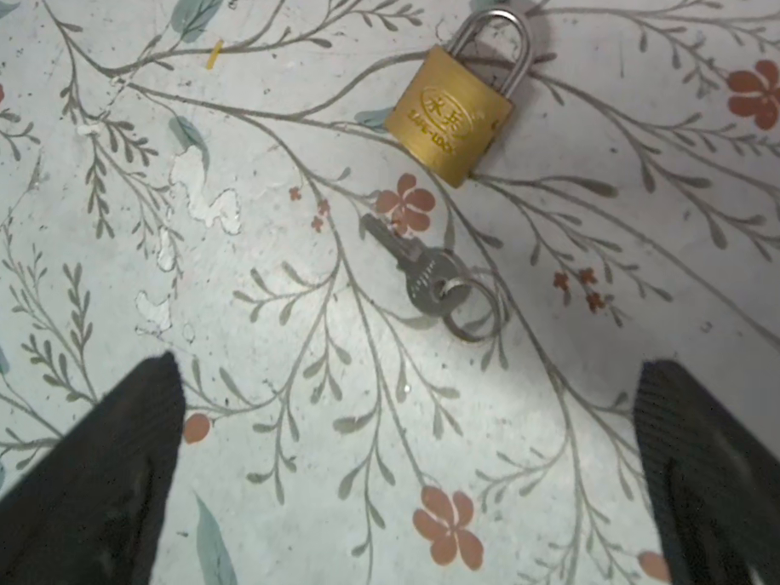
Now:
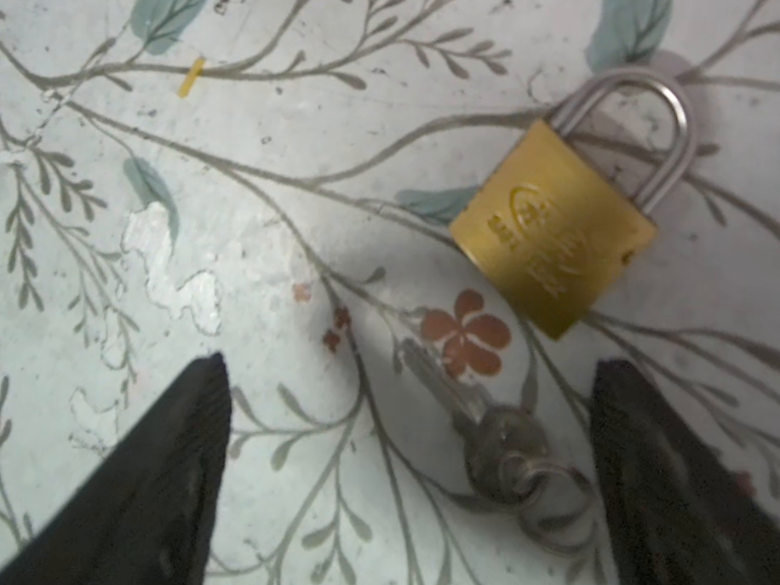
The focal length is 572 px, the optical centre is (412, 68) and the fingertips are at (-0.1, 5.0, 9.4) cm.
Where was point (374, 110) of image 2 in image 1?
[338, 60]
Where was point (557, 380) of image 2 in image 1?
[466, 226]
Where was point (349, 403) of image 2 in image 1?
[331, 266]
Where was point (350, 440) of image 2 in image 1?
[332, 293]
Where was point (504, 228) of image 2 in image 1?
[418, 117]
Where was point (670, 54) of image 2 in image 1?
out of view
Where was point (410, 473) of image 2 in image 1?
[374, 309]
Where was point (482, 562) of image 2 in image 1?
[426, 364]
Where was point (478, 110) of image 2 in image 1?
[405, 51]
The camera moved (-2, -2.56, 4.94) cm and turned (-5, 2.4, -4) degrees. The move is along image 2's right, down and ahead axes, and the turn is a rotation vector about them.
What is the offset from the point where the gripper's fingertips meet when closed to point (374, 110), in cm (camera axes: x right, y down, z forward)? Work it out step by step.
Match in image 1: (338, 60)
Lens distortion: small
With the camera's turn undone = (338, 60) rotated by (5, -2.4, 4) degrees = (316, 4)
Parallax in y = 4 - 110 = -106 px
Pixels from centre = 4 - 68 = -64 px
Depth = (focal length * move down - pixels from centre * move ahead) / parallax = (572 * (-2.56) - (-64) * 4.94) / (-106) = (-1464.32 - (-316.16)) / (-106) = -1148.16 / (-106) = 10.8 cm
Right of the camera = (x - centre x) * depth / focal length = (374 - 412) * 10.8 / 572 = -0.7 cm
Down from the camera = (y - centre y) * depth / focal length = (110 - 68) * 10.8 / 572 = 0.8 cm
Offset = (right, down, depth) - fingertips = (-0.7, 0.8, 10.8) - (-0.1, 5.0, 9.4) = (-0.6, -4.2, 1.4) cm
Between the fingers? no
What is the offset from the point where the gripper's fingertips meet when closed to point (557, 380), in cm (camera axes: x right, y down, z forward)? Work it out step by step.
Match in image 1: (466, 226)
Lens distortion: small
With the camera's turn undone = (466, 226) rotated by (5, -2.4, 4) degrees = (432, 176)
Parallax in y = 176 - 380 = -204 px
Pixels from centre = 176 - 68 = 108 px
Depth = (focal length * move down - pixels from centre * move ahead) / parallax = (572 * (-2.56) - 108 * 4.94) / (-204) = (-1464.32 - 533.52) / (-204) = -1997.84 / (-204) = 9.8 cm
Right of the camera: about 2.5 cm
Down from the camera: about 5.0 cm
Offset = (right, down, depth) - fingertips = (2.5, 5.0, 9.8) - (-0.1, 5.0, 9.4) = (2.6, 0.0, 0.4) cm
Between the fingers? maybe
